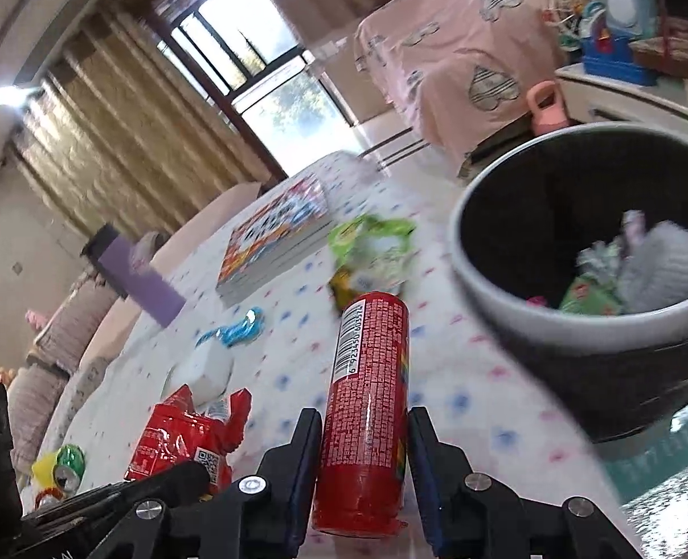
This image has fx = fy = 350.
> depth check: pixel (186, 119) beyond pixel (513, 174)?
yes
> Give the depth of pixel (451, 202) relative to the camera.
About 127.9 centimetres.
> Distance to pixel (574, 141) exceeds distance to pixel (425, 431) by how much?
It's 13.2 centimetres farther away.
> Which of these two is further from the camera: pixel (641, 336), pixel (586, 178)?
Pixel (586, 178) lies farther out.
